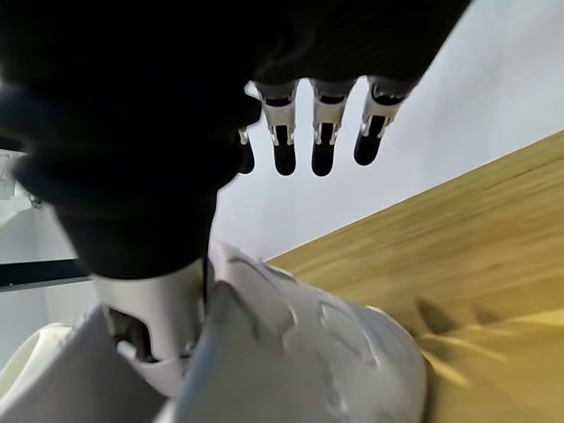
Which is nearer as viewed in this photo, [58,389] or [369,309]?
[58,389]

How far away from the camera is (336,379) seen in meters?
0.084

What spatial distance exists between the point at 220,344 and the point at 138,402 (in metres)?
0.025

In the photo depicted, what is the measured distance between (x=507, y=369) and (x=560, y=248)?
0.059 meters

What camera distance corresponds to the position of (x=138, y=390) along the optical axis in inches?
2.67

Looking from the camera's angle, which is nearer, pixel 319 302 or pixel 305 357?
pixel 305 357

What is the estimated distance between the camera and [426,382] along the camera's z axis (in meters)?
0.121

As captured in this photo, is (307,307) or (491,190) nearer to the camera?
(307,307)

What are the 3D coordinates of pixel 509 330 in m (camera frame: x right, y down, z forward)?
(0.104, 0.045, 0.118)

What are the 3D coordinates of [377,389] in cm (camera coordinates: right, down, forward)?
(4.0, 6.0, 10.2)

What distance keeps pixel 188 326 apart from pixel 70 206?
0.115ft

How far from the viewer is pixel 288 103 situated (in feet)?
0.405

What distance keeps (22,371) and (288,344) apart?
0.673ft

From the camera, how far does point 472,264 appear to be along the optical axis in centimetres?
13.4

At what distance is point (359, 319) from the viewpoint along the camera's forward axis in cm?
11.9

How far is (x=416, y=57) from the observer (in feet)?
0.212

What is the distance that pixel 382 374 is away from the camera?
11.0 cm

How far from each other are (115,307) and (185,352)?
1.9cm

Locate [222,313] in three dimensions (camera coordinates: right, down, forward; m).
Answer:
(-0.011, 0.022, 0.068)

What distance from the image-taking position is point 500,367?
0.346 feet

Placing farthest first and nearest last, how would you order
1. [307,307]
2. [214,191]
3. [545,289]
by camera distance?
[545,289] > [307,307] > [214,191]

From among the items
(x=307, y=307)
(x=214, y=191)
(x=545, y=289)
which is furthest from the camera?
(x=545, y=289)
